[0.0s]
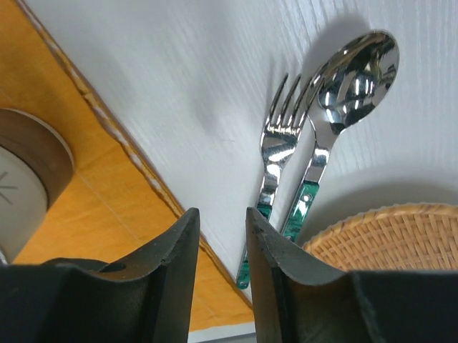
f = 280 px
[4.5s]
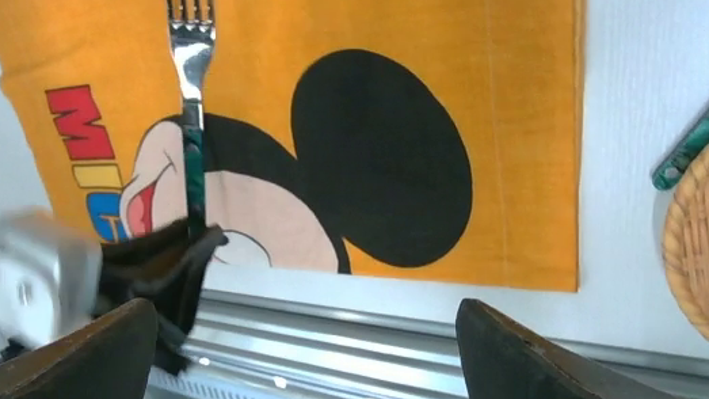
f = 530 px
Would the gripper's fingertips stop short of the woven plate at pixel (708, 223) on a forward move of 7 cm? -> Yes
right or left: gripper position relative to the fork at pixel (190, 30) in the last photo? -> right
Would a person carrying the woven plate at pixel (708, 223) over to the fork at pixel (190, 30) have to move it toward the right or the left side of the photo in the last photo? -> left
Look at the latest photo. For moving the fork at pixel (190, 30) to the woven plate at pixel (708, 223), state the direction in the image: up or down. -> down
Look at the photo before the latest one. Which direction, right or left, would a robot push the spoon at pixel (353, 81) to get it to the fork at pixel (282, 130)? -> left
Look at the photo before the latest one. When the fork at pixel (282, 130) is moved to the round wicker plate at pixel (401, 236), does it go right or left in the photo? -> right
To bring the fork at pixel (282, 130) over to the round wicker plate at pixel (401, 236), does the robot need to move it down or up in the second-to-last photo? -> down
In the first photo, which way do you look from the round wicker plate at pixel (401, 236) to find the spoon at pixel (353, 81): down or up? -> up
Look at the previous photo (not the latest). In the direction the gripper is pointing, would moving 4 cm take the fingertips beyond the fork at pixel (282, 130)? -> No
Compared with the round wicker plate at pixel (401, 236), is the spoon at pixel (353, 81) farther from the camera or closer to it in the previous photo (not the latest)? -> closer
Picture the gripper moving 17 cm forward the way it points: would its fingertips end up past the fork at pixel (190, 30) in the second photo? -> No
